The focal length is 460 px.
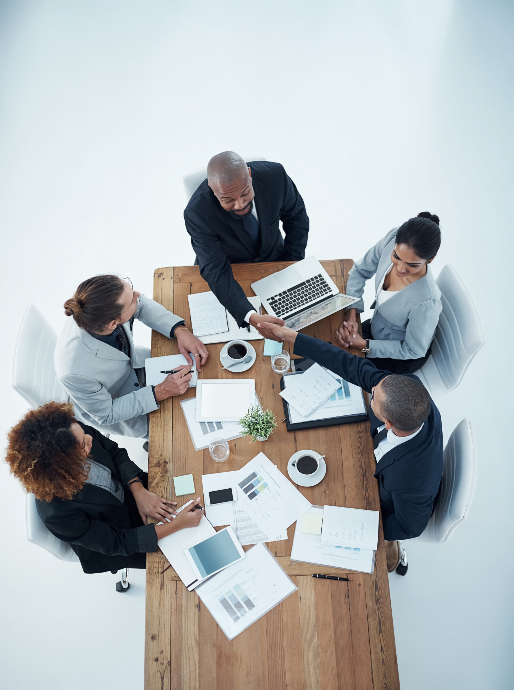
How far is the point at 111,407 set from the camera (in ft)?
6.60

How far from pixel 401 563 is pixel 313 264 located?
5.27 ft

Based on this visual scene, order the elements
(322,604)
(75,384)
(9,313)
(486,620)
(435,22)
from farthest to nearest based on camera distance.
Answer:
1. (435,22)
2. (9,313)
3. (486,620)
4. (75,384)
5. (322,604)

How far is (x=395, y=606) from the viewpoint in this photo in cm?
235

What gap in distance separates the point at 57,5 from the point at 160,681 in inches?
227

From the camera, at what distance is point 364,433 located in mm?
1819

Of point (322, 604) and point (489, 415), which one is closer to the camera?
point (322, 604)

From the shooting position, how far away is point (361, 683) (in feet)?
4.81

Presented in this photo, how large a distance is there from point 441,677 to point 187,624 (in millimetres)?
1452

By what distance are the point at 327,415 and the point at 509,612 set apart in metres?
1.53

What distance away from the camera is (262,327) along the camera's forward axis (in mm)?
1982

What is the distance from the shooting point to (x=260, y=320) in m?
2.00

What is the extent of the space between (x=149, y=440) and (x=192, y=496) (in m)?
0.29

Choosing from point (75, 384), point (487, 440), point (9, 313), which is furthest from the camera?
point (9, 313)

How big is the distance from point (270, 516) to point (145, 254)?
2464mm

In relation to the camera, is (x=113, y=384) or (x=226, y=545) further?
(x=113, y=384)

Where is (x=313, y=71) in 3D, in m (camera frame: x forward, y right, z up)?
(4.16, 0.51, 2.49)

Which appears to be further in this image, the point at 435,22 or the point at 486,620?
the point at 435,22

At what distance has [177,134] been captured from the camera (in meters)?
4.00

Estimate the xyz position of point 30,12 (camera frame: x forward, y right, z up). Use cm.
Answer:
(459, -227, 333)

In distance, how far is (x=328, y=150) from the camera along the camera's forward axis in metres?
3.87

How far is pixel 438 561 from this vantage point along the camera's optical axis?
244cm

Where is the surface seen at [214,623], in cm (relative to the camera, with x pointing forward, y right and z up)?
(153, -14, -93)
